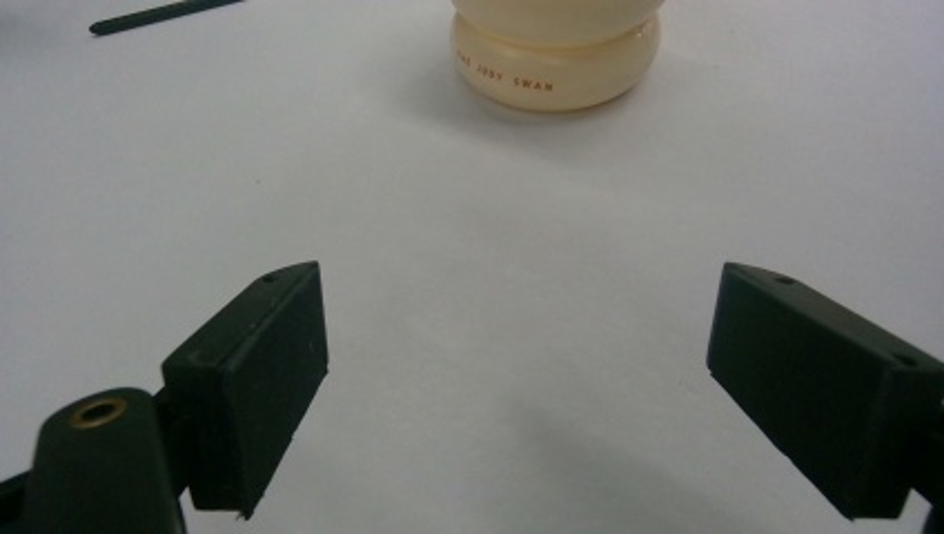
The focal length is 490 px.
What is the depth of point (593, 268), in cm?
17.9
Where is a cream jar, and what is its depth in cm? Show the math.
Pixel: (553, 54)
Opposite edges: (455, 55), (653, 55)
Span in pixels = 653 - 455 = 198 px
True span ≈ 9.1 cm
Distance = focal length * true span / span in pixels = 490 * 9.1 / 198 = 22.5 cm
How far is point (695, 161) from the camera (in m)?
0.208
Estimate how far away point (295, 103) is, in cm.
25.4
